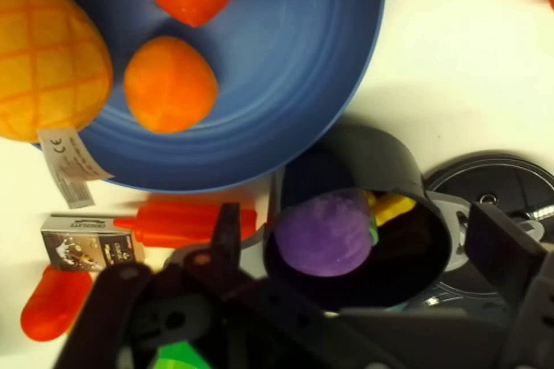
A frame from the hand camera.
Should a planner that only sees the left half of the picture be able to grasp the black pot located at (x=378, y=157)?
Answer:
no
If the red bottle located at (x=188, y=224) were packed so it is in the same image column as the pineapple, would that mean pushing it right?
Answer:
no
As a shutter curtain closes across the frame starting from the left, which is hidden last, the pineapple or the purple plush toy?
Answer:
the purple plush toy
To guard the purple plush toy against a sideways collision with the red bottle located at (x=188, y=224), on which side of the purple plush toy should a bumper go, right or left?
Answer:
left
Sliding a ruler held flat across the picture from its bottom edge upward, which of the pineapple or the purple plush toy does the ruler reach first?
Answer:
the purple plush toy
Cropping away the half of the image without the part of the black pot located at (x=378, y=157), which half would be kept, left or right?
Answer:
right
